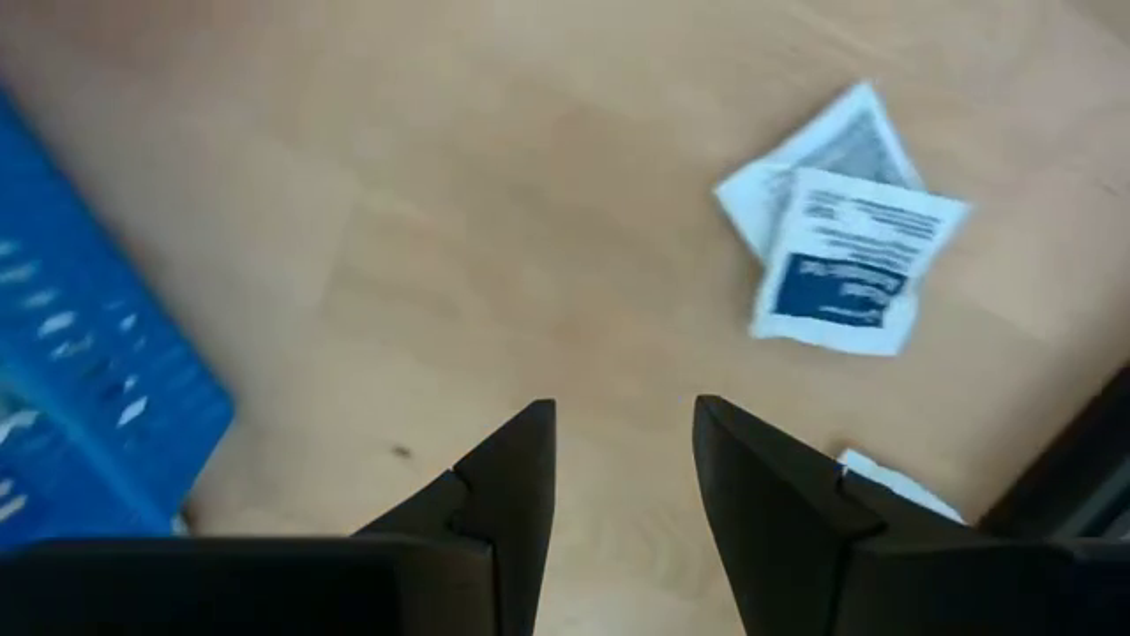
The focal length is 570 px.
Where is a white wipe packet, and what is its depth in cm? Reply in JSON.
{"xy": [866, 230], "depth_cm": 15.9}
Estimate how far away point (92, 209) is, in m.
0.175
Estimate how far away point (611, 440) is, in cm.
19.5
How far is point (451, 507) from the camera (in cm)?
6.4
